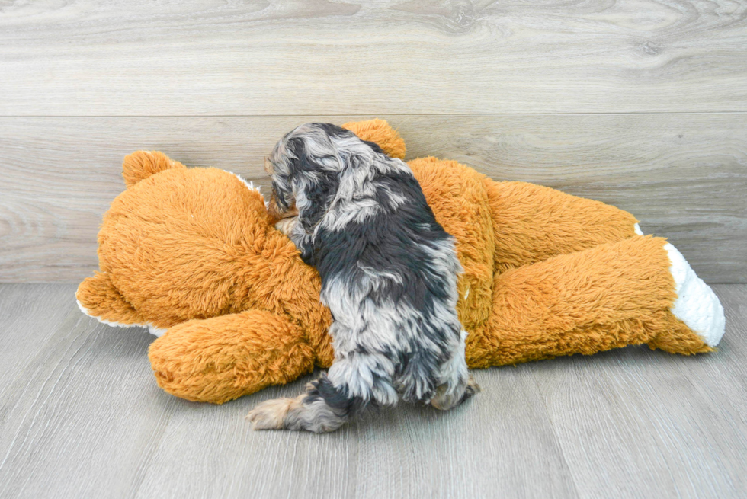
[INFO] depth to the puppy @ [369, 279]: 27.2 inches.
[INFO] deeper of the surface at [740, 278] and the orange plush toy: The surface at [740, 278].
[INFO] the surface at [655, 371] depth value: 31.2 inches.
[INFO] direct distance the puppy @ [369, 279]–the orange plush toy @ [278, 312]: 5.1 inches.
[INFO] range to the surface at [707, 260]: 37.6 inches.
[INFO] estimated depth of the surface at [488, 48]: 32.8 inches.
